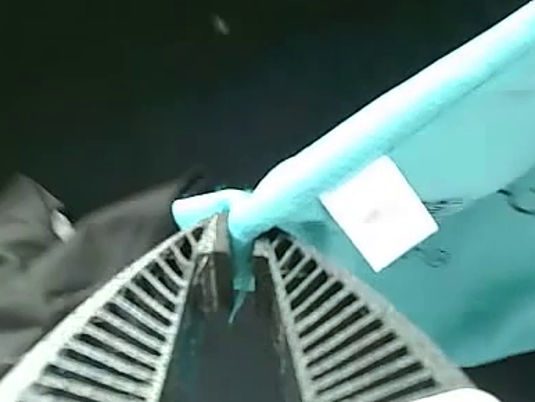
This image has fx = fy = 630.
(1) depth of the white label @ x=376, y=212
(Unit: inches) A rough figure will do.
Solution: 5
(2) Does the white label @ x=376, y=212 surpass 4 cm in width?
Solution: no
